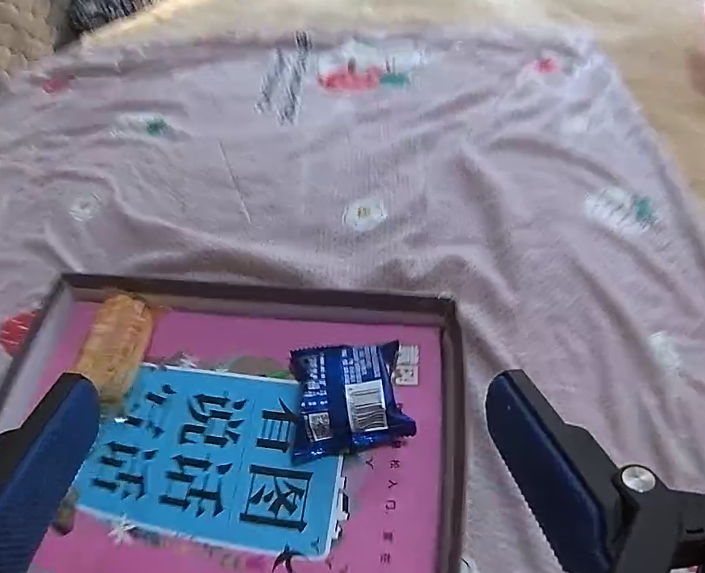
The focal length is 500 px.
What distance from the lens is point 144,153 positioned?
19.02 inches

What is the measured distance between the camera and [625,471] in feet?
0.247

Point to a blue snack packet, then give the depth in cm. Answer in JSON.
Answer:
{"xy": [351, 398], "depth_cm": 28.4}

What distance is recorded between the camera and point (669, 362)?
1.012ft

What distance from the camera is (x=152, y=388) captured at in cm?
31.8

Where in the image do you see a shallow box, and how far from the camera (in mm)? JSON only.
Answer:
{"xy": [449, 398], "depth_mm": 301}

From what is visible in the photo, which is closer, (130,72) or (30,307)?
(30,307)

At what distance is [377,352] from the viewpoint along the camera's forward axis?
0.305m

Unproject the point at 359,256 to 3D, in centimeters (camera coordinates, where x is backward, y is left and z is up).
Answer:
(-38.3, -0.6, 2.3)

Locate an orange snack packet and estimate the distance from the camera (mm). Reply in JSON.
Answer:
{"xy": [115, 341], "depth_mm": 311}

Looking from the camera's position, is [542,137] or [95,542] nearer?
[95,542]

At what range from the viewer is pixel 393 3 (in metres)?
0.831

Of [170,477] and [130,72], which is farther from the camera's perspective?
[130,72]

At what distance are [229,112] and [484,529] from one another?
493 mm

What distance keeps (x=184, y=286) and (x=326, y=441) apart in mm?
155

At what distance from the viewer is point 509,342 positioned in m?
0.331

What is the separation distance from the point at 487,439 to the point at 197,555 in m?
0.185

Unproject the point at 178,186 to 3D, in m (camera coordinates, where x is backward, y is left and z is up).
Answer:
(-0.446, 0.166, 0.094)

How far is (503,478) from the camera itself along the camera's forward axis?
0.273 meters

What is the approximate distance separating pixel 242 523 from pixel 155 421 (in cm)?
9.2
